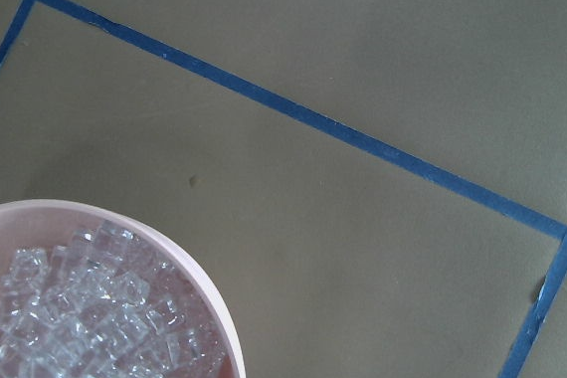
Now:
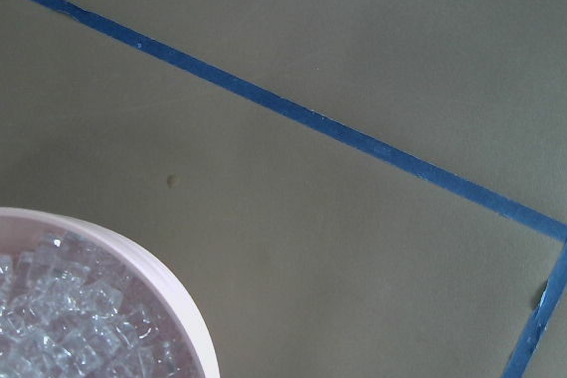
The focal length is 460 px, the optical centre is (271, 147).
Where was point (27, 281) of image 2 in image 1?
[60, 272]
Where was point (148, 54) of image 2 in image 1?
[173, 63]
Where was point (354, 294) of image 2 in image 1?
[365, 288]
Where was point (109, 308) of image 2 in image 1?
[138, 298]
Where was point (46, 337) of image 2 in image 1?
[78, 324]
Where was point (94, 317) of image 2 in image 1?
[124, 306]
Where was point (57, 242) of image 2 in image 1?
[88, 236]
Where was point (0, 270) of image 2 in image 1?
[35, 261]
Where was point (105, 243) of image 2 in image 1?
[143, 232]
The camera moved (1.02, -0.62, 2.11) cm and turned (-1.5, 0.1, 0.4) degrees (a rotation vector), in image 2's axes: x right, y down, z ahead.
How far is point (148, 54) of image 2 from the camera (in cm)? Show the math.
Same point in image 1: (173, 63)
Lens distortion: small
With the camera's turn undone = (173, 63) rotated by (1.5, -0.1, -0.4) degrees = (171, 51)
Parallax in x = 171 - 148 = 23 px
Pixels from centre = 171 - 271 = -100 px
Depth = (focal length * move right - pixels from centre * move ahead) / parallax = (460 * 1.02 - (-100) * 2.11) / 23 = (469.2 - (-211)) / 23 = 680.2 / 23 = 29.6 cm
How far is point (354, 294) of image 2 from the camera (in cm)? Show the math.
Same point in image 1: (365, 288)
Lens distortion: small
With the camera's turn undone = (365, 288) rotated by (1.5, -0.1, -0.4) degrees = (364, 274)
Parallax in y = 274 - 294 = -20 px
Pixels from centre = 274 - 147 = 127 px
Depth = (focal length * move down - pixels from centre * move ahead) / parallax = (460 * (-0.62) - 127 * 2.11) / (-20) = (-285.2 - 267.97) / (-20) = -553.17 / (-20) = 27.7 cm
